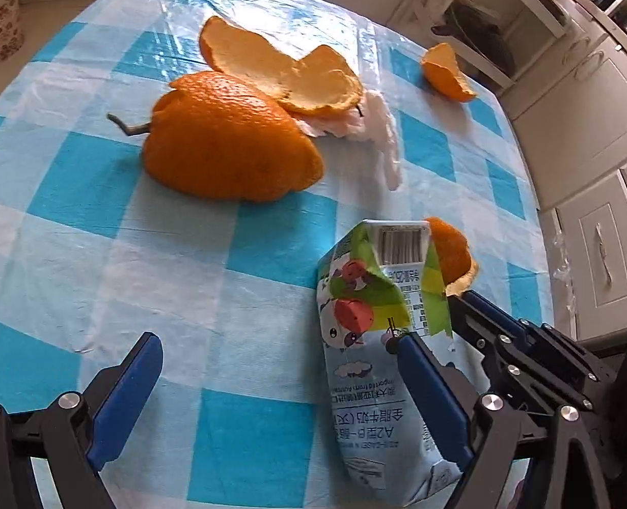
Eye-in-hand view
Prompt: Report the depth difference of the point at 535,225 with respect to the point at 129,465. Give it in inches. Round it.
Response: ~7 inches.

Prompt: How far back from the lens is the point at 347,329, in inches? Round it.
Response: ~5 inches.

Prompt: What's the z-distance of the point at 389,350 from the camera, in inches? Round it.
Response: ~5 inches.

